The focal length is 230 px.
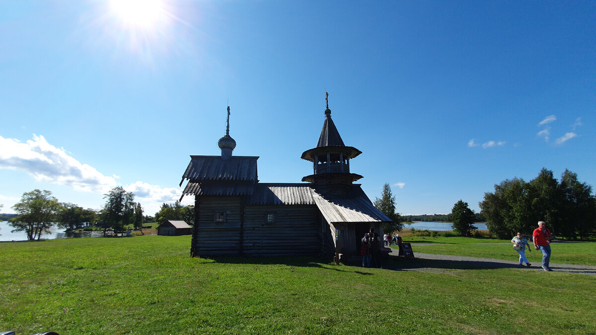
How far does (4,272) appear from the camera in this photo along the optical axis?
38.8 feet

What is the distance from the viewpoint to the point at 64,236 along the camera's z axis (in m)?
60.1

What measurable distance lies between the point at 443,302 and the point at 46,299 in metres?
13.1

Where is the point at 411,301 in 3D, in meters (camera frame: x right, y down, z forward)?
(3.56, 4.22, 7.11)

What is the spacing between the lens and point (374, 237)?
13906mm

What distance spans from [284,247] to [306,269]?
6.26m

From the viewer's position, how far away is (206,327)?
17.8 ft

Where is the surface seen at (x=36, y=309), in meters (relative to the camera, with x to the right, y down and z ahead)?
(-7.75, 4.20, 6.70)

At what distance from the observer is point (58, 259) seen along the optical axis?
16.0 metres

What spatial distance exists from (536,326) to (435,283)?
4.18m

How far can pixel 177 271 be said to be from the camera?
12.0 meters

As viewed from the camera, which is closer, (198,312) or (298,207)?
(198,312)

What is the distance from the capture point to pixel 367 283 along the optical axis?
939 cm

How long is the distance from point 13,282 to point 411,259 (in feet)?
71.6

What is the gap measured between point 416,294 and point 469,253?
50.3ft

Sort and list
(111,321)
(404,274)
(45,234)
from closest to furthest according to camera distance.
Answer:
1. (111,321)
2. (404,274)
3. (45,234)

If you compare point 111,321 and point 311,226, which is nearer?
point 111,321

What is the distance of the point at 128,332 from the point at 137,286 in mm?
4554

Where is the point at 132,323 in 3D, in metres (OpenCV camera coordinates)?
(-4.21, 3.97, 5.76)

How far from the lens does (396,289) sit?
336 inches

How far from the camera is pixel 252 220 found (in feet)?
61.6

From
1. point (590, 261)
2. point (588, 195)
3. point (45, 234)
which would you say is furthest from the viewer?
point (45, 234)

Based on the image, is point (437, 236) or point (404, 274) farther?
point (437, 236)
